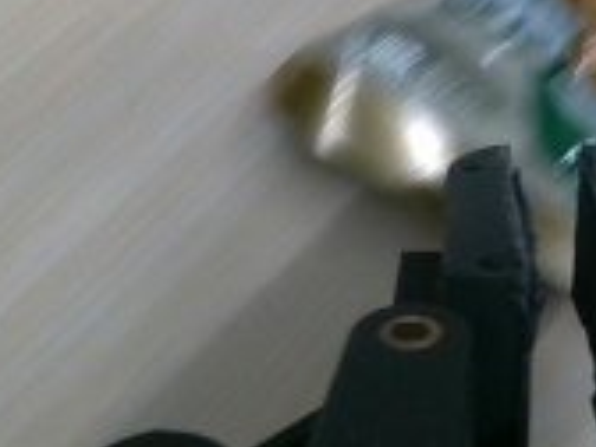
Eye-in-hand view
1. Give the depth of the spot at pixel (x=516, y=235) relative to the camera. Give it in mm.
Approximately 81 mm.
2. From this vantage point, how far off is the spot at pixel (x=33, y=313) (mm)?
About 129 mm.
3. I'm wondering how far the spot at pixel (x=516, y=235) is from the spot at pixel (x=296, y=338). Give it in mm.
About 52 mm, straight-line.
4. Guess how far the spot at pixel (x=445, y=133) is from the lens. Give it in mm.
Its depth is about 124 mm.
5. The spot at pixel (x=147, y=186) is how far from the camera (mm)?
131 mm or so.
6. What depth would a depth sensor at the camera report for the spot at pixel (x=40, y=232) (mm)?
Somewhere near 131 mm.
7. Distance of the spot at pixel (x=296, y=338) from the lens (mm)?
Approximately 124 mm.
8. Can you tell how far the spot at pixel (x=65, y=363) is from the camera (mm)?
The depth is 127 mm.
